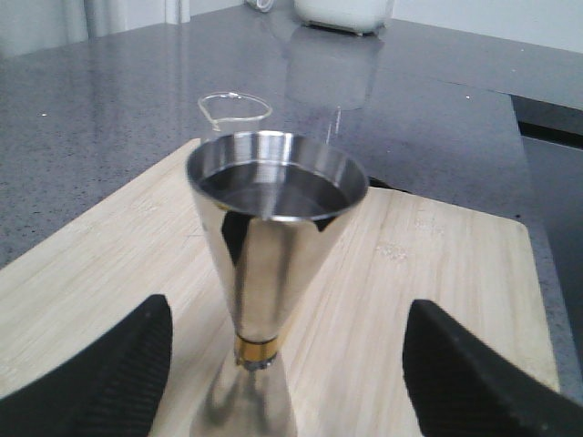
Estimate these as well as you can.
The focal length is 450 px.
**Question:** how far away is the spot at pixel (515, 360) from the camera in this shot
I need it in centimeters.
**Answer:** It's 22.7 cm away.

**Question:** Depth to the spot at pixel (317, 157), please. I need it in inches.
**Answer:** Close to 5.4 in.

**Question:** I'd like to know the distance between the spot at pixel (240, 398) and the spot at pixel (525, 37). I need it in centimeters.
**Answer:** The distance is about 121.7 cm.

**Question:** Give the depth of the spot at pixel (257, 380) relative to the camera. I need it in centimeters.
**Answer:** Roughly 15.8 cm from the viewpoint.

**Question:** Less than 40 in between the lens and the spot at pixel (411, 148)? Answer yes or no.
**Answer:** Yes.

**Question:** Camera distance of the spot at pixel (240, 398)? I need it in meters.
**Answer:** 0.164 m or so.

